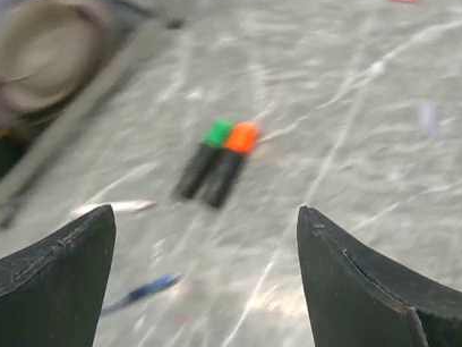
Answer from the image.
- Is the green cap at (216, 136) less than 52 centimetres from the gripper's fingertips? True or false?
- true
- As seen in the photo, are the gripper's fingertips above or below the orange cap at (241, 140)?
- The gripper's fingertips appear below the orange cap at (241, 140) in the photo.
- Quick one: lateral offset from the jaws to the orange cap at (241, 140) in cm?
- For the orange cap at (241, 140): 2.9 centimetres to the right.
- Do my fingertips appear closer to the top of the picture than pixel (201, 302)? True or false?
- True.
